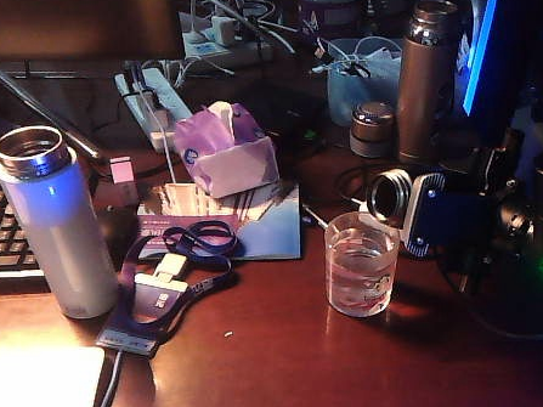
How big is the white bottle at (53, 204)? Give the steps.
Actual size ≈ 20.2 cm
Endpoints: (21, 128), (100, 314)
Size in pixels = √((100 − 21)² + (314 − 128)²) = 202 px
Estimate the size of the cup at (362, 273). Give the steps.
Actual size ≈ 11.6 cm
Endpoints: (362, 213), (362, 316)
Size in pixels = 316 − 213 = 103 px
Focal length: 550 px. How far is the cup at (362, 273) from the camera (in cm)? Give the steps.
Depth = focal length × actual size / size in pixels = 550 × 11.6 / 103 = 61.9 cm
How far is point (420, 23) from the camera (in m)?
0.717
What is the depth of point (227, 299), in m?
0.629
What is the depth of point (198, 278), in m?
0.647
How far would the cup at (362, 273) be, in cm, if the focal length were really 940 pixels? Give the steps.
Depth = focal length × actual size / size in pixels = 940 × 11.6 / 103 = 105.9 cm
